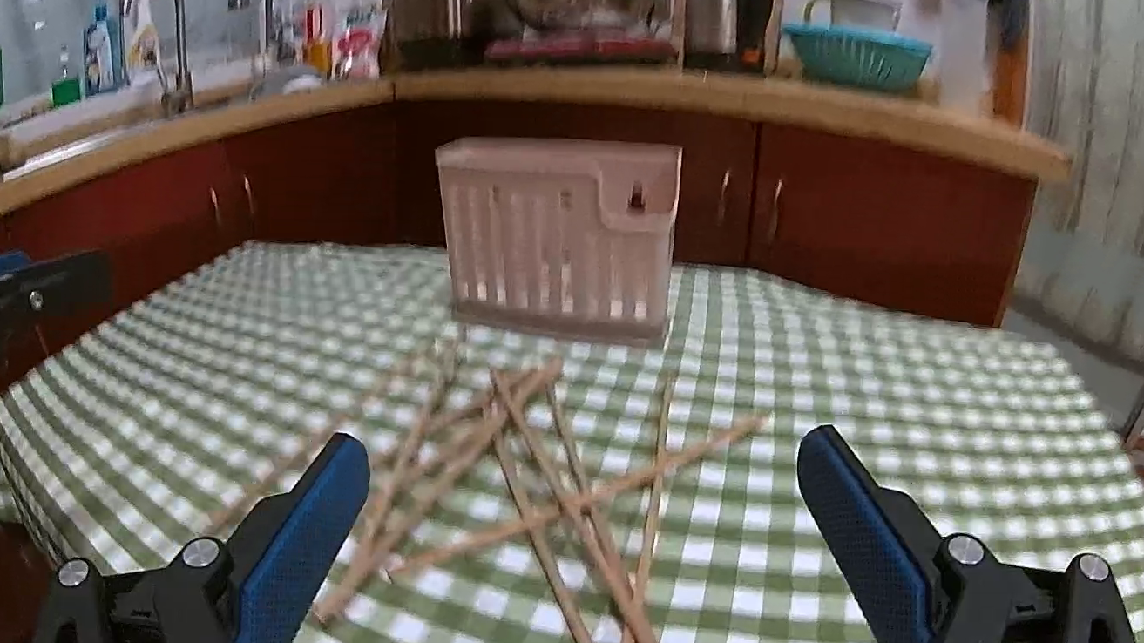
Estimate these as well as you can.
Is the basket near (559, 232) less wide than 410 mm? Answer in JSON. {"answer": true}
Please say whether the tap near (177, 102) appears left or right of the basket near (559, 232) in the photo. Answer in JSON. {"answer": "left"}
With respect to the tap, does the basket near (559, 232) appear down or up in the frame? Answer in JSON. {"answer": "down"}
